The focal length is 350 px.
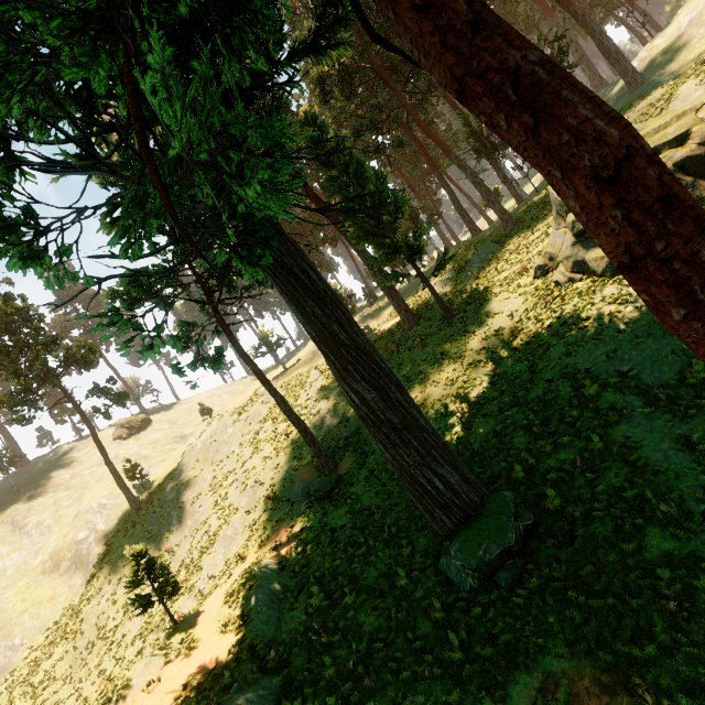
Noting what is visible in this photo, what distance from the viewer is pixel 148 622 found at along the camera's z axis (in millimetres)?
21203

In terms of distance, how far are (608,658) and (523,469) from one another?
5.42 meters

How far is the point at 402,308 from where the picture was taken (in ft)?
87.9

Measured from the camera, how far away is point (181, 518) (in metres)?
27.5

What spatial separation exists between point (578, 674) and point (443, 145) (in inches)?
1217

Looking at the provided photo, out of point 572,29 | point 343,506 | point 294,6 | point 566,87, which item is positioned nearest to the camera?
point 566,87

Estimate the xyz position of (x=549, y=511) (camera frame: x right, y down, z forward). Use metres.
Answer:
(5.48, 4.43, 9.82)

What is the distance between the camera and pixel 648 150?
2.24 metres

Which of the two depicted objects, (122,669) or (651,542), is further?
(122,669)

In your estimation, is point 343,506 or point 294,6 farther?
point 294,6

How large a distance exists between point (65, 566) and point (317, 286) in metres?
37.6

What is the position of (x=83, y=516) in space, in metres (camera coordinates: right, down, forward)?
(-26.12, 15.87, 34.19)

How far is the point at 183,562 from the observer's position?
956 inches

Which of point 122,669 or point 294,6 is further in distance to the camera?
point 294,6

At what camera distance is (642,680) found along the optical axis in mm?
6016

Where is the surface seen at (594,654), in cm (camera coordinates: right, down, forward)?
(461, 577, 672)

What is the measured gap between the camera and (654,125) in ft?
46.3

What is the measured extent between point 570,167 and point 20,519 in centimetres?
5512

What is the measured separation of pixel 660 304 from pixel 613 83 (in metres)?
52.5

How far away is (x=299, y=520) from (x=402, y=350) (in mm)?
12520

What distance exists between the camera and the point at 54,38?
3.78m

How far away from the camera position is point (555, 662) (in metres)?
7.06

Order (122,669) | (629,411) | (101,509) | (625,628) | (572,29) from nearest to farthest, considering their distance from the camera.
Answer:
1. (625,628)
2. (629,411)
3. (122,669)
4. (101,509)
5. (572,29)
